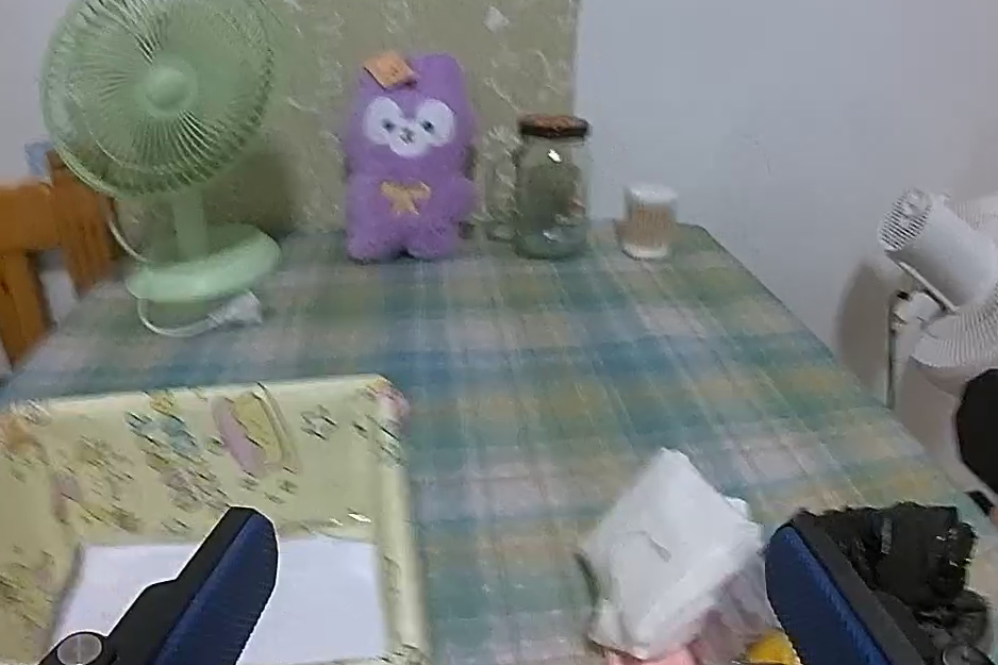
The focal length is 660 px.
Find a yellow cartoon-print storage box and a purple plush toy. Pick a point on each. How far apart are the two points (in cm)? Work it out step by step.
Yellow cartoon-print storage box: at (63, 476), depth ≈ 26.3 cm
Purple plush toy: at (405, 139), depth ≈ 62.6 cm
Difference in the image plane ≈ 28.8 cm
Depth difference = 62.6 − 26.3 = 36.3 cm
Total distance = √(difference in the image plane² + depth difference²) = √(28.8² + 36.3²) = 46.3 cm
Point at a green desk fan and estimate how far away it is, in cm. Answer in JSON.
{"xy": [157, 68], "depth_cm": 44.3}
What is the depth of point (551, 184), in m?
0.644
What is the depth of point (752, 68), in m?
0.720
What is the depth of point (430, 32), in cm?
65.9
